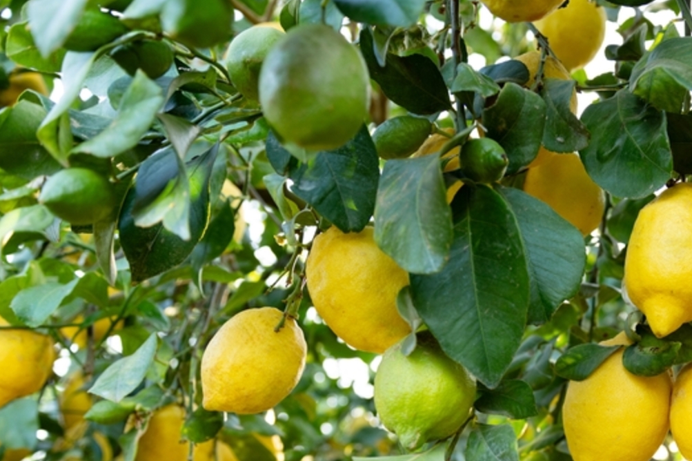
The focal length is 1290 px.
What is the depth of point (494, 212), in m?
0.72
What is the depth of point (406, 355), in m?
0.74
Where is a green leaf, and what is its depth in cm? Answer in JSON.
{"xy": [479, 288], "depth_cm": 70.8}
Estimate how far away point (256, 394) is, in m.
0.84
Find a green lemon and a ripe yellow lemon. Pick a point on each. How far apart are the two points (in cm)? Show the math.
Green lemon: pixel (315, 88), depth ≈ 60.7 cm
Ripe yellow lemon: pixel (615, 422), depth ≈ 81.8 cm
Difference in the image plane ≈ 24.3 cm
Depth difference = 81.8 - 60.7 = 21.1 cm
Distance = sqrt(difference in the image plane^2 + depth difference^2) = sqrt(24.3^2 + 21.1^2) = 32.2 cm
